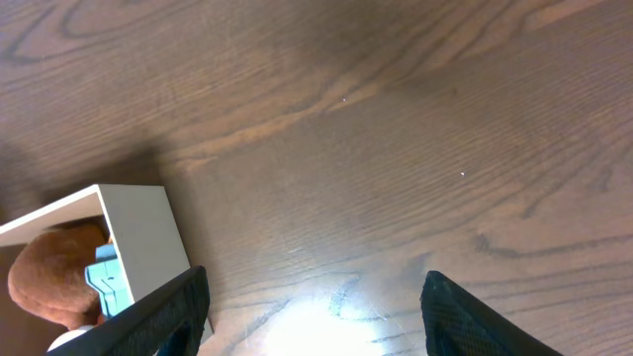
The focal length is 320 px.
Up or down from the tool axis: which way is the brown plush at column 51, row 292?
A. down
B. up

A

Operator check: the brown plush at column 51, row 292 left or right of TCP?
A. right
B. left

B

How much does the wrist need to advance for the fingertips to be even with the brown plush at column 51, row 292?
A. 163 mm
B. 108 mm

A

